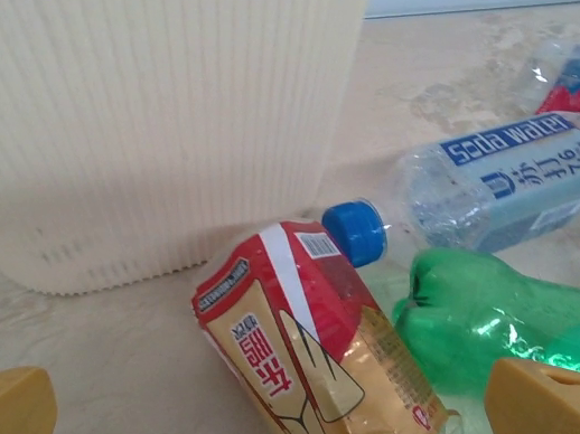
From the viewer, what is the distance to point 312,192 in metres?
0.246

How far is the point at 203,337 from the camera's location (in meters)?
0.207

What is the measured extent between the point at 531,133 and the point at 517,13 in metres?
0.311

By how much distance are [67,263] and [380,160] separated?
0.205 m

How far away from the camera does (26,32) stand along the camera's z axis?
0.113m

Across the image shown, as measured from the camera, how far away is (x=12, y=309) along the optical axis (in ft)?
0.682

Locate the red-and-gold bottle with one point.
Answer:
(317, 371)

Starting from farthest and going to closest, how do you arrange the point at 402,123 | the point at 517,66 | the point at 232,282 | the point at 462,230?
1. the point at 517,66
2. the point at 402,123
3. the point at 462,230
4. the point at 232,282

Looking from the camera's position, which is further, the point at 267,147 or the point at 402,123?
the point at 402,123

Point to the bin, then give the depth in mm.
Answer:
(131,112), 145 mm

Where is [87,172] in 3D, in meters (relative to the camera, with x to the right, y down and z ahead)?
(-0.074, -0.016, 0.156)

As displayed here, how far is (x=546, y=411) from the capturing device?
7.7 centimetres

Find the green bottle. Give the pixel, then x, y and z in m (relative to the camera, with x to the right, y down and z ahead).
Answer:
(490, 320), at (0.074, 0.039, 0.166)

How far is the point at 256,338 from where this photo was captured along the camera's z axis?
0.495 feet

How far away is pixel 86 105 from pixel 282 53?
6.8 cm

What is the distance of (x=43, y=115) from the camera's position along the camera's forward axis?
0.133 m

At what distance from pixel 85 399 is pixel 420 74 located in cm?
34.5

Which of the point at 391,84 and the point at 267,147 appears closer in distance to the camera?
the point at 267,147

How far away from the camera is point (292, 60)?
0.158 meters

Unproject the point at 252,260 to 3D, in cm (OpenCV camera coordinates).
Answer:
(-1.3, 1.5, 15.4)
